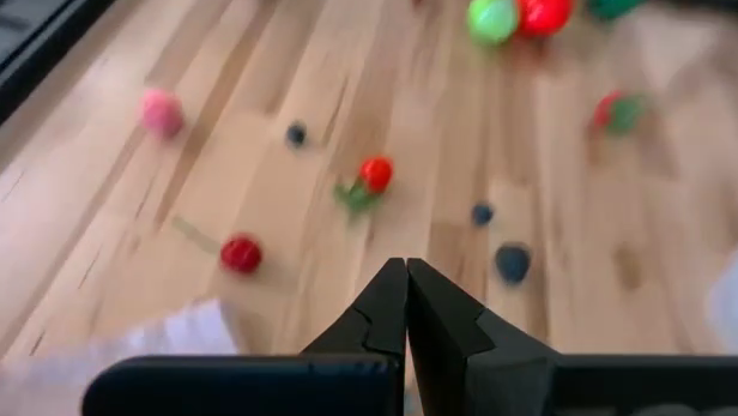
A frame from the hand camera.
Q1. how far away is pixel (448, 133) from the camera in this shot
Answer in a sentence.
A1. It's about 333 mm away.

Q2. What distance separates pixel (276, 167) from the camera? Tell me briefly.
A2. 295 mm.

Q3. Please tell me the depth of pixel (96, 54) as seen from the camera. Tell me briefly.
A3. Approximately 334 mm.

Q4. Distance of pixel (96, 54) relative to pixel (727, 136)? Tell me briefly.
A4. Approximately 594 mm.

